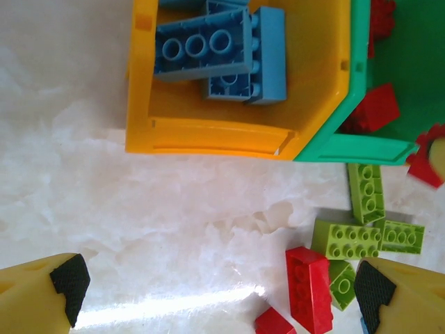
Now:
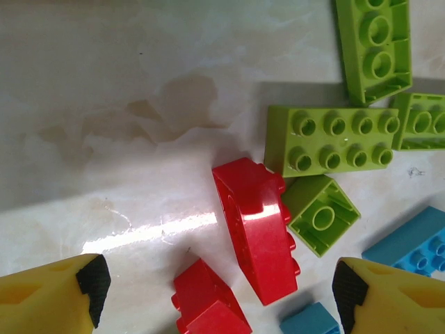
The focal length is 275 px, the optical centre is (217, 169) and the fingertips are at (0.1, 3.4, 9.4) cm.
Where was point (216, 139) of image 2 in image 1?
[289, 235]
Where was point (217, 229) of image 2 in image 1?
[282, 288]
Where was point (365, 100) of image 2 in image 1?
[363, 222]
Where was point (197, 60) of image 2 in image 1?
[286, 194]
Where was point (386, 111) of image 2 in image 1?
[374, 229]
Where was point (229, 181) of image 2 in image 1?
[300, 258]
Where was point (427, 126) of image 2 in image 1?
[394, 239]
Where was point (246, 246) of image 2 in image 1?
[306, 297]
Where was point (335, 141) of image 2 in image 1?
[350, 242]
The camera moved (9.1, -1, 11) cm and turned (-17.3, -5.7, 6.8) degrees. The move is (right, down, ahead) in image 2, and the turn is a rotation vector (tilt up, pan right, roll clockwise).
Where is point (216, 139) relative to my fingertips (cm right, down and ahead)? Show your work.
Match in image 1: (289, 235)
Lens distortion: small
With the camera's turn undone = (289, 235) rotated by (17.3, 5.7, -6.8) degrees = (320, 141)
Parallax in x = 320 - 216 = 104 px
Pixels from centre = 320 - 217 = 103 px
Depth = (focal length · move right - pixels from centre · move ahead) / parallax = (275 · 9.1 - 103 · 11) / 104 = (2502.5 - 1133) / 104 = 1369.5 / 104 = 13.2 cm
Right of the camera = (x - centre x) · depth / focal length = (216 - 217) · 13.2 / 275 = 0.0 cm
Down from the camera = (y - centre y) · depth / focal length = (139 - 169) · 13.2 / 275 = -1.4 cm
From the fingertips = (right, down, depth) - fingertips = (0.0, -1.4, 13.2) - (0.1, 3.4, 9.4) = (-0.1, -4.8, 3.8) cm
Between the fingers? no
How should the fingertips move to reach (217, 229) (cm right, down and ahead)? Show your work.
Match in image 1: (282, 288)
Lens distortion: small
With the camera's turn undone = (282, 288) rotated by (17.3, 5.7, -6.8) degrees = (314, 191)
Parallax in x = 314 - 217 = 97 px
Pixels from centre = 314 - 217 = 97 px
Depth = (focal length · move right - pixels from centre · move ahead) / parallax = (275 · 9.1 - 97 · 11) / 97 = (2502.5 - 1067) / 97 = 1435.5 / 97 = 14.8 cm
Right of the camera = (x - centre x) · depth / focal length = (217 - 217) · 14.8 / 275 = 0.0 cm
Down from the camera = (y - centre y) · depth / focal length = (229 - 169) · 14.8 / 275 = 3.2 cm
From the fingertips = (right, down, depth) - fingertips = (0.0, 3.2, 14.8) - (0.1, 3.4, 9.4) = (-0.1, -0.2, 5.4) cm
Between the fingers? no
